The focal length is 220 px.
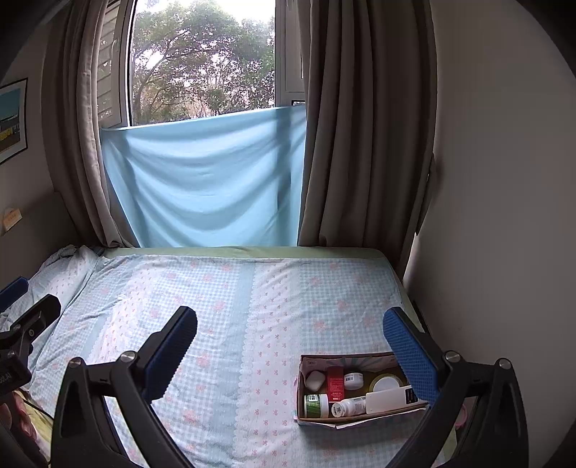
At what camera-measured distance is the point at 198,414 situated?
0.42 metres

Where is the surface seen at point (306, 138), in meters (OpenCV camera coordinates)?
(0.072, -0.424, 0.802)

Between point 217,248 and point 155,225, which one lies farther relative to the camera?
point 155,225

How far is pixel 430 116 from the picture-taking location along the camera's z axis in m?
0.63

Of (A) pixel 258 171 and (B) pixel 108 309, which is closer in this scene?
(B) pixel 108 309

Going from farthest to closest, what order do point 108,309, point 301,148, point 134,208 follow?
point 134,208
point 301,148
point 108,309

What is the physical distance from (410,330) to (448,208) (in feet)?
2.80

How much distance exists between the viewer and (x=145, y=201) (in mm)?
1116

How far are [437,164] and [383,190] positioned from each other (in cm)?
28.9

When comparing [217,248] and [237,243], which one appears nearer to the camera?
[217,248]

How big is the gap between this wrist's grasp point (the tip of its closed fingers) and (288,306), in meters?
0.64

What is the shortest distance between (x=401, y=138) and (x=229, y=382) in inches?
42.24

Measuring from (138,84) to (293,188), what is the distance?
111.4cm

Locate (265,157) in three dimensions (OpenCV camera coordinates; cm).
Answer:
(-11.3, -43.2, 101.4)

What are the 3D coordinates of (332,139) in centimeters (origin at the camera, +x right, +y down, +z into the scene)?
(17.0, -41.1, 77.4)

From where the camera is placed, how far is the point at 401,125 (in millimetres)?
728

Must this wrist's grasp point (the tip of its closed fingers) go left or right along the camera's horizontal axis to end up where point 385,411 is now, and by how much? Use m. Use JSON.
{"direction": "right", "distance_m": 0.222}

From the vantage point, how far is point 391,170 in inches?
33.58

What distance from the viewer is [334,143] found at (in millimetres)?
782

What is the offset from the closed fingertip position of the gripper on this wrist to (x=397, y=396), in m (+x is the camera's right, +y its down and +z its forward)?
(0.252, 0.315, 0.247)

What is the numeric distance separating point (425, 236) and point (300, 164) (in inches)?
27.23

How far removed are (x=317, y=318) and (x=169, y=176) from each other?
1.03m

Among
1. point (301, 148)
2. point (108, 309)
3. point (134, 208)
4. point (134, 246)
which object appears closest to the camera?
point (108, 309)

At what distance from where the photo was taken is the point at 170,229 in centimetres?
121.9

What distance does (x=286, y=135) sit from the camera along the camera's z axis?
0.96 meters

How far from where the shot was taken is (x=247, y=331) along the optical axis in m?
0.66

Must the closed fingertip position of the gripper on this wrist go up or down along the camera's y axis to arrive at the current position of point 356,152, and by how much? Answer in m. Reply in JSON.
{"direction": "up", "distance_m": 0.418}
